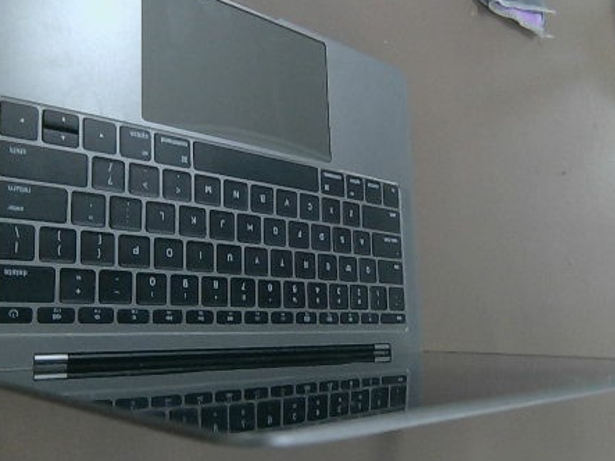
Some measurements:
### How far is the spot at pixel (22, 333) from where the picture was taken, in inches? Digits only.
11.3

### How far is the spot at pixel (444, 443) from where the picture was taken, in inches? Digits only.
18.8

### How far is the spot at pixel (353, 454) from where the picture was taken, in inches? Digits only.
16.3

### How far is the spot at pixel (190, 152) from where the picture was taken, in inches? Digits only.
14.1

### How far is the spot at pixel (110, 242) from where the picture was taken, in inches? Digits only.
12.6

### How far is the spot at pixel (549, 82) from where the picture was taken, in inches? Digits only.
26.9

